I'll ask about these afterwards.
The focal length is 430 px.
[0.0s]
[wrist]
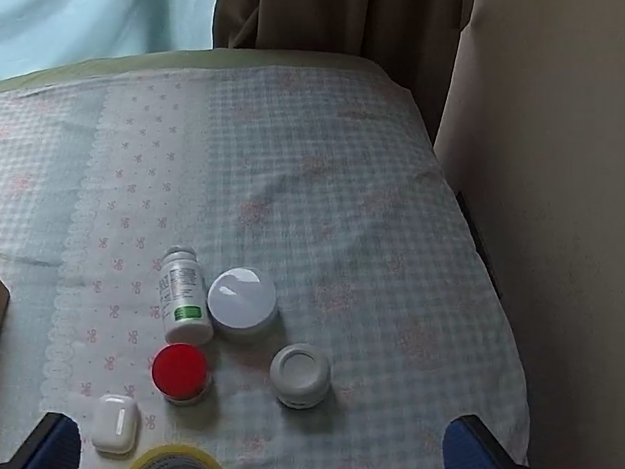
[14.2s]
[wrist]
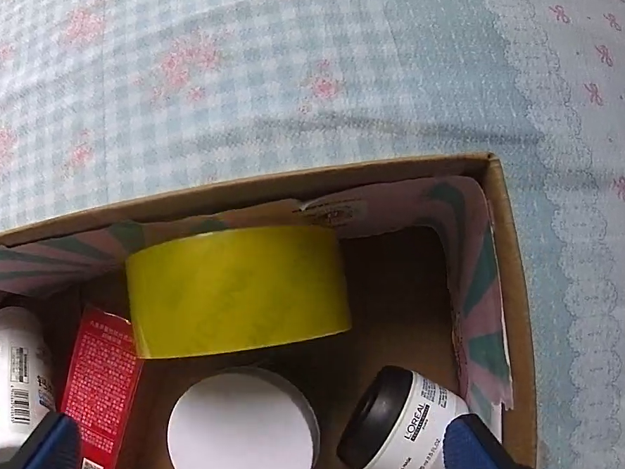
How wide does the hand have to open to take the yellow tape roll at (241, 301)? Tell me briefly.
roughly 1.7 in
